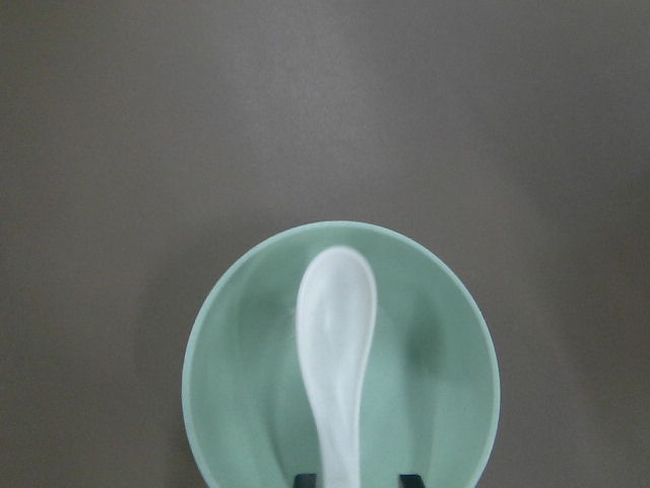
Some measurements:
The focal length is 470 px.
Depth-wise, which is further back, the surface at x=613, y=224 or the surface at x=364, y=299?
I think the surface at x=613, y=224.
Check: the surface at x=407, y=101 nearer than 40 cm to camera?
Yes.
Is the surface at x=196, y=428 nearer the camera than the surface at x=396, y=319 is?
Yes.
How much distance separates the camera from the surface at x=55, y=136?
Depth: 26.2 cm.
